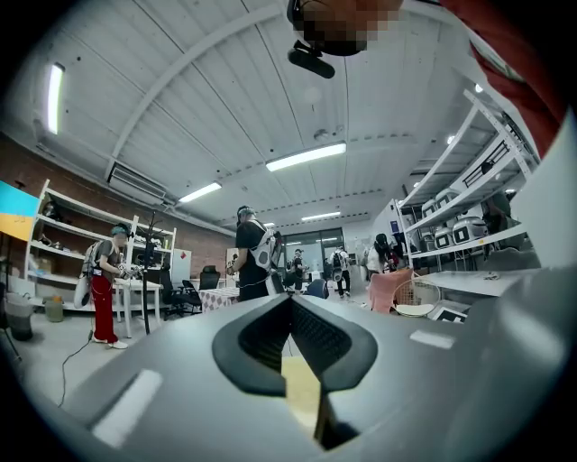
### Say whether point (296, 158) sits closer to the lens than point (197, 253) does. Reply YES or NO.
YES

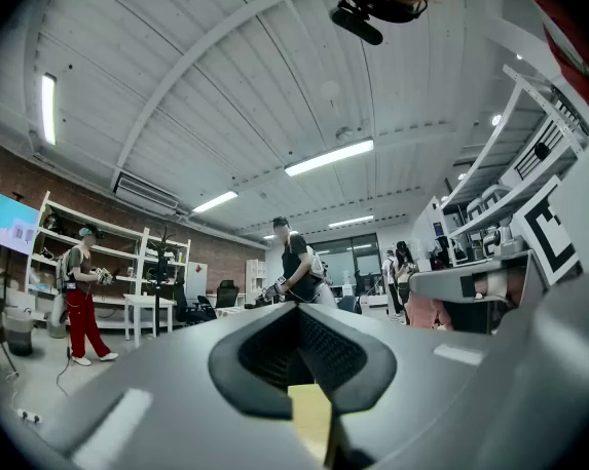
### Say whether point (182, 144) sits closer to the lens than point (182, 220) does. Reply YES or NO.
YES

